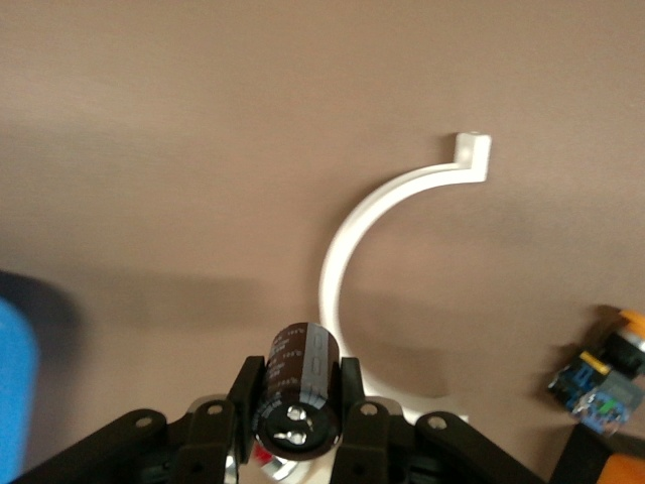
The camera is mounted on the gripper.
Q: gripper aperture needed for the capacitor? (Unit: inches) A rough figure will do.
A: Roughly 1 inch.
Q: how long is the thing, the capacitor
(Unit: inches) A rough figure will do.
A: Roughly 2 inches.
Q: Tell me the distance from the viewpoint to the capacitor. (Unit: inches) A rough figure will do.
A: Roughly 5 inches.
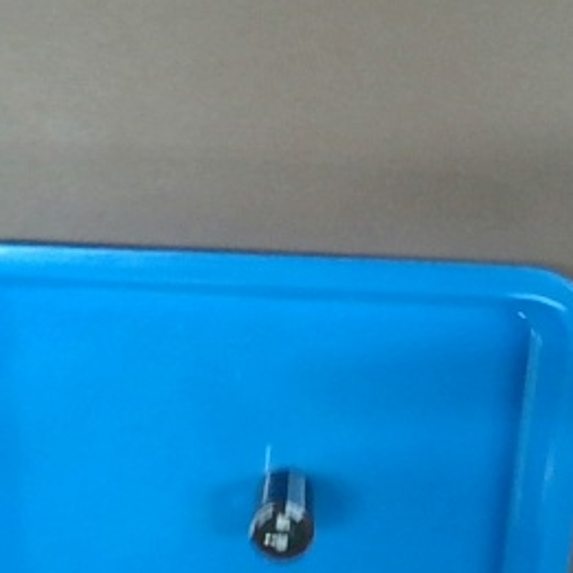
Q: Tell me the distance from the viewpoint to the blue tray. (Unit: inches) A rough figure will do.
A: Roughly 18 inches.
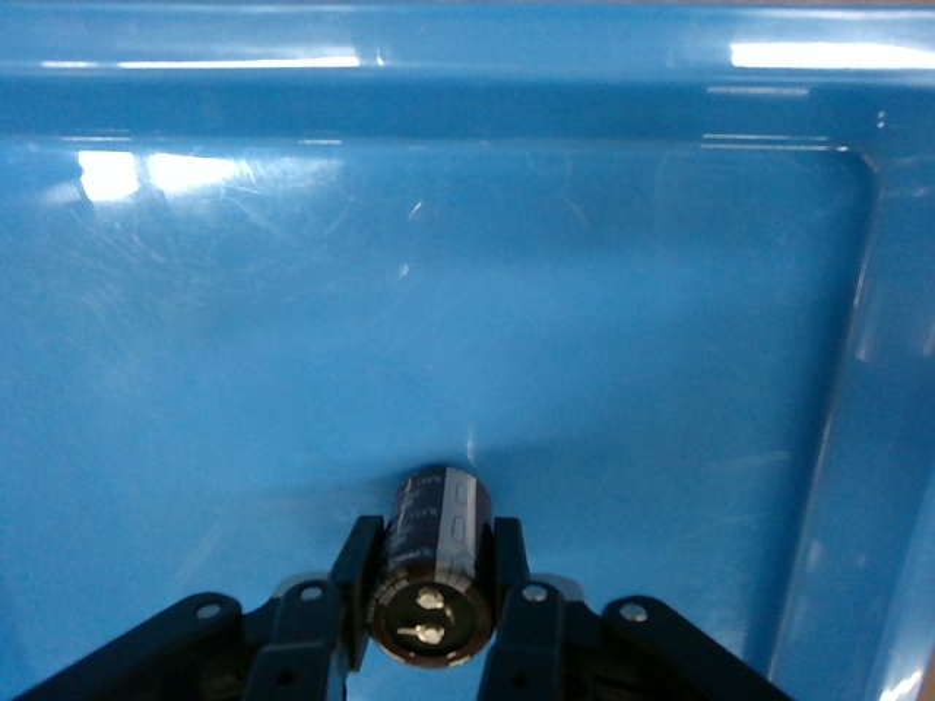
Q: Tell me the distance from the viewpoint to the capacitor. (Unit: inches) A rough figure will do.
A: Roughly 5 inches.
